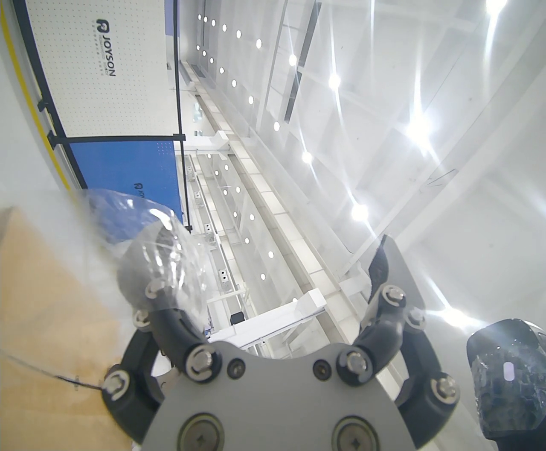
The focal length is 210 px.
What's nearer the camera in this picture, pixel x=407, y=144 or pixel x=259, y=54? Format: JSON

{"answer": "pixel x=407, y=144"}

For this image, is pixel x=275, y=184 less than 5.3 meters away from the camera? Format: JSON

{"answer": false}

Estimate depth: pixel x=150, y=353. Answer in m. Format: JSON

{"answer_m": 0.08}

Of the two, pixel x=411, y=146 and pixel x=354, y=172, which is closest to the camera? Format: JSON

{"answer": "pixel x=411, y=146"}

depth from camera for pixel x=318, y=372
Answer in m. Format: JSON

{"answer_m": 0.06}

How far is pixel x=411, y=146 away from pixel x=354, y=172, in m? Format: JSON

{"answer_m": 1.49}

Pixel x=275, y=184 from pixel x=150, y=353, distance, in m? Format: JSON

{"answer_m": 8.12}

